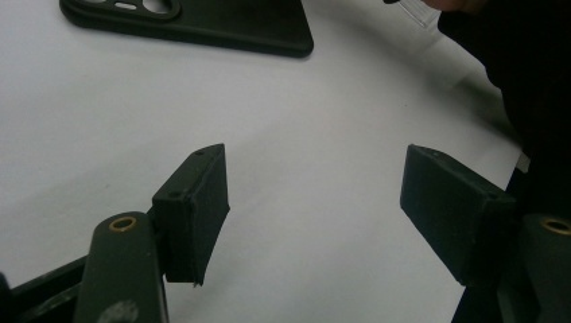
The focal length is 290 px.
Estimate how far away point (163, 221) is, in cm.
6.9
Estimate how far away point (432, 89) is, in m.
0.28
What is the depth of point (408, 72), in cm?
27.5
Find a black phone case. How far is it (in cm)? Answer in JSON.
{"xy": [263, 26], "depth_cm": 21.5}
